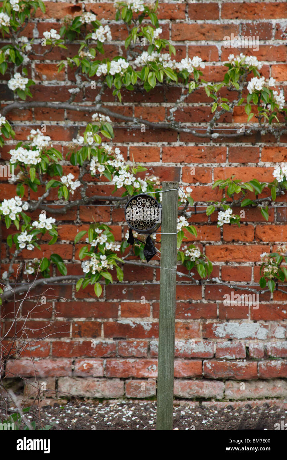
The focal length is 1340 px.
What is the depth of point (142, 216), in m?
4.28
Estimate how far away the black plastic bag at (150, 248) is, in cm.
430.6
